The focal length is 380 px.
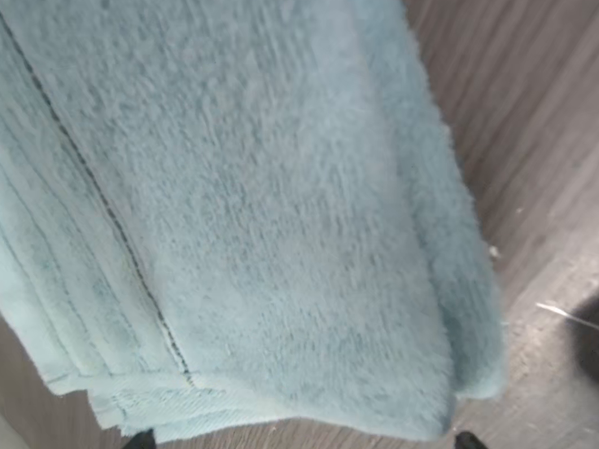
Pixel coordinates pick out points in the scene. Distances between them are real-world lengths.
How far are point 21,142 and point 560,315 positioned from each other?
0.15m

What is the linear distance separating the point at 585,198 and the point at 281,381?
0.290 feet

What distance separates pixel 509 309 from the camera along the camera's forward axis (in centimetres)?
10.0

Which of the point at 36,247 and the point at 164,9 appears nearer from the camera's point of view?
the point at 164,9

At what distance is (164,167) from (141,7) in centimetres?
3.1

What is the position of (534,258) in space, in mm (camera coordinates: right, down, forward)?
(58, 8, 92)

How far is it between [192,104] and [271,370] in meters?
0.07

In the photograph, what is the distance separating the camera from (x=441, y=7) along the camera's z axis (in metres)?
0.08

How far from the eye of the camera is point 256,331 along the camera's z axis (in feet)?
0.35

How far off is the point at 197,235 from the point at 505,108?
0.08 metres

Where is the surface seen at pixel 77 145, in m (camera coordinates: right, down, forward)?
(-0.057, -0.019, 0.099)

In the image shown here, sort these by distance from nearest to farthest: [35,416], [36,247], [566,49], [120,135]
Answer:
1. [566,49]
2. [120,135]
3. [36,247]
4. [35,416]

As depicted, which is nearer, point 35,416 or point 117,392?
point 117,392

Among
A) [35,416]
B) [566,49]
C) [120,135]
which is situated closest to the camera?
[566,49]

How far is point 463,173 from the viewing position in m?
0.09

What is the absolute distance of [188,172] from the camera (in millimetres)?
90

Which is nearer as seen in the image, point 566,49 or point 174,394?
point 566,49

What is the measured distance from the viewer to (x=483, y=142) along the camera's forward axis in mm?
85

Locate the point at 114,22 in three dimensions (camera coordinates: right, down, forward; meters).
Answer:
(-0.039, -0.040, 0.083)

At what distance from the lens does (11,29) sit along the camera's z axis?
91 millimetres

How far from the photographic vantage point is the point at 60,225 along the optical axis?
11.3cm

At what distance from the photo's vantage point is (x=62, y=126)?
9.8 centimetres

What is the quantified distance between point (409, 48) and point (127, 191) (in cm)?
7.5
